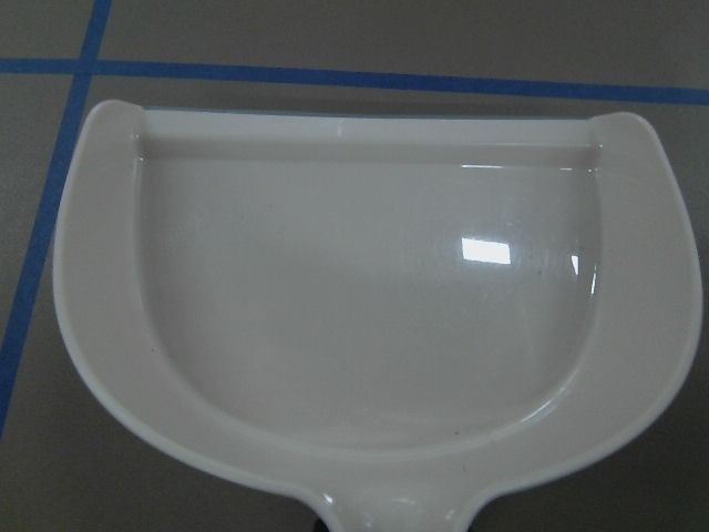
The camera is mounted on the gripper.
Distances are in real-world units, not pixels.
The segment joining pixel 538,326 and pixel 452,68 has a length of fifteen centimetres.
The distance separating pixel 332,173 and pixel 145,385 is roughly thirteen centimetres.
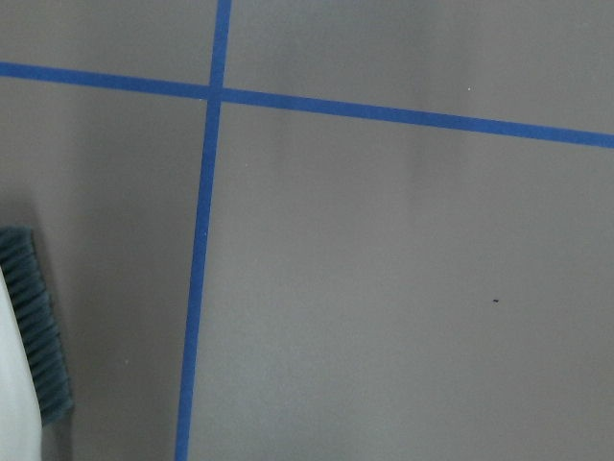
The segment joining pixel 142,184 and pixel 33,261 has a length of ten centimetres.
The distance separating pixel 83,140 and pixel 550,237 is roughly thirty-six centimetres.
